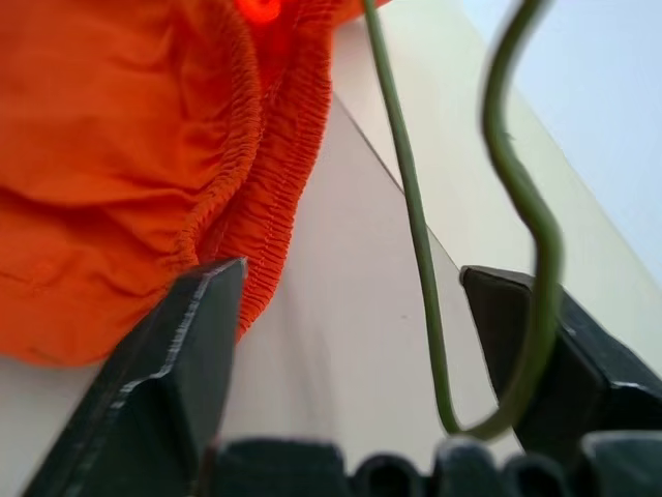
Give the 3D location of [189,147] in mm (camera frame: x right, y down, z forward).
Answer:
(-52, -38, 157)

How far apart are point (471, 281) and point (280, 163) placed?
8.3 cm

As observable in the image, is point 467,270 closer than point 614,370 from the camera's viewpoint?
No

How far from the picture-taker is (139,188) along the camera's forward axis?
0.141m

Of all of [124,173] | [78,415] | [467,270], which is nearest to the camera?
[78,415]

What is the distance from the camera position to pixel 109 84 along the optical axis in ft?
0.504

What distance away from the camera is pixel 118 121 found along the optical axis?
0.482 feet

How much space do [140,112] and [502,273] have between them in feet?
0.459

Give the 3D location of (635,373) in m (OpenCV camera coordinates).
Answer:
(0.045, 0.018, 0.058)

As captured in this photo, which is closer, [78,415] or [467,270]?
[78,415]

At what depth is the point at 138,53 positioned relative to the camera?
0.548 ft

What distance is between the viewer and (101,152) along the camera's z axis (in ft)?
0.458

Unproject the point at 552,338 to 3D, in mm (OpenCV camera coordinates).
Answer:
(37, 15, 65)

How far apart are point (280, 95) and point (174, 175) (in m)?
0.050

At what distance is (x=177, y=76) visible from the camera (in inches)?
6.67

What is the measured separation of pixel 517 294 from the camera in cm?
7.5

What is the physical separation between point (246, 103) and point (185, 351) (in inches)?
4.50

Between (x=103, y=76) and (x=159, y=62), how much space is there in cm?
2.4

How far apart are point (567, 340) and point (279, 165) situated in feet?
0.367

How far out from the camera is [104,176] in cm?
13.7

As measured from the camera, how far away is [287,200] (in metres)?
0.148

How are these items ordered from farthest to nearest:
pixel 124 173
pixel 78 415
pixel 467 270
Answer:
pixel 124 173, pixel 467 270, pixel 78 415
